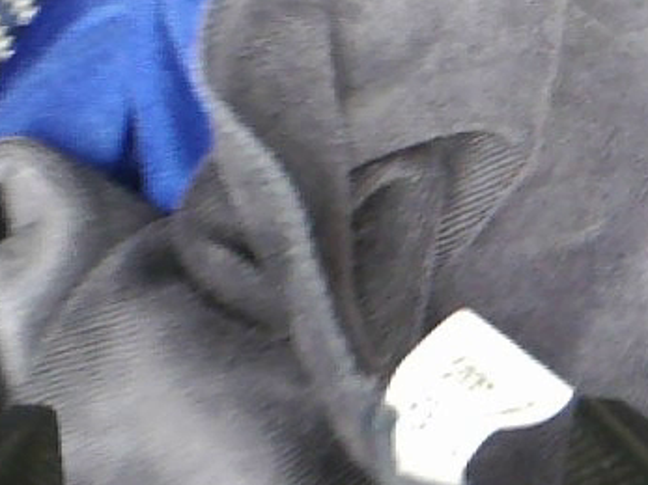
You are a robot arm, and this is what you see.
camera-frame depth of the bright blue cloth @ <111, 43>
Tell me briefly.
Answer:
Close to 219 millimetres.
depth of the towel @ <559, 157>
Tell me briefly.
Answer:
Close to 221 millimetres.
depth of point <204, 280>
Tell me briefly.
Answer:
Close to 187 millimetres.
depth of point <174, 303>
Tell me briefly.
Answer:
Close to 181 millimetres.
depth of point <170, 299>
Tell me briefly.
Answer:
Close to 181 millimetres.
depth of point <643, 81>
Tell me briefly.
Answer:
Close to 227 millimetres.
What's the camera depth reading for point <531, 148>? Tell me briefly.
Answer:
Its depth is about 203 millimetres.
